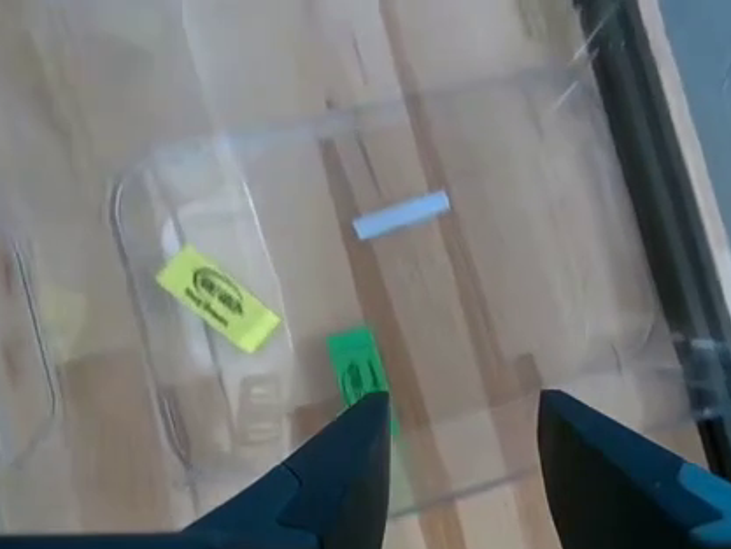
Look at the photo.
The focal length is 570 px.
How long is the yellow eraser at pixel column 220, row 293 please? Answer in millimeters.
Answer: 54 millimeters
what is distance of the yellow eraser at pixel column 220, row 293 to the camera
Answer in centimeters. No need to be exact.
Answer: 24 centimeters
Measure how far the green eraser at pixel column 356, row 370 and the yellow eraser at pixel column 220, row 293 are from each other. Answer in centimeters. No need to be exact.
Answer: 7 centimeters
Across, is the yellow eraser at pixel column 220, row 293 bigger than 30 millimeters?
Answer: No
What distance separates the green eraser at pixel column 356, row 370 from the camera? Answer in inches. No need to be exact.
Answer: 10 inches
